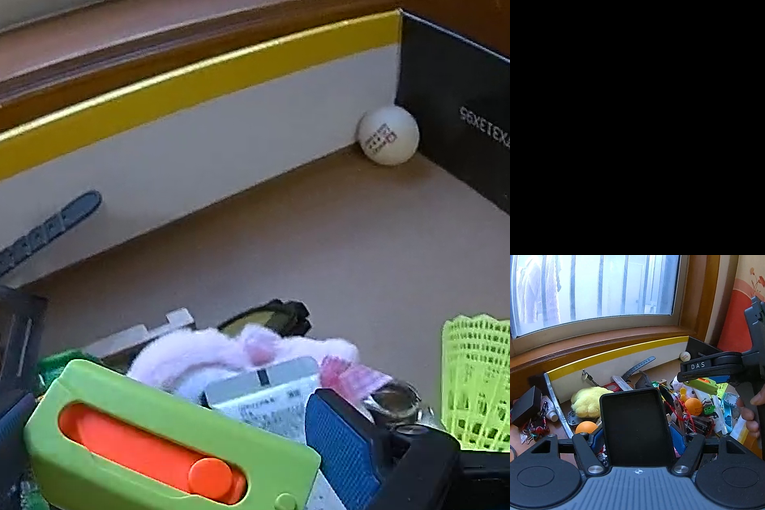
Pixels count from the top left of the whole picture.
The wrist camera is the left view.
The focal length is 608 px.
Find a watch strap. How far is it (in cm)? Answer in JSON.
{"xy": [16, 260], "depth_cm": 27.5}
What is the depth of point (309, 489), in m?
0.11
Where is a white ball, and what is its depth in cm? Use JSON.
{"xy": [387, 136], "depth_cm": 36.2}
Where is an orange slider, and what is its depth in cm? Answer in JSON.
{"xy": [170, 459], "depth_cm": 11.9}
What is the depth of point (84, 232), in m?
0.33
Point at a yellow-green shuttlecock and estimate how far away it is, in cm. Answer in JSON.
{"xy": [503, 382], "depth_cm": 20.3}
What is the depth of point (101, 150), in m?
0.32
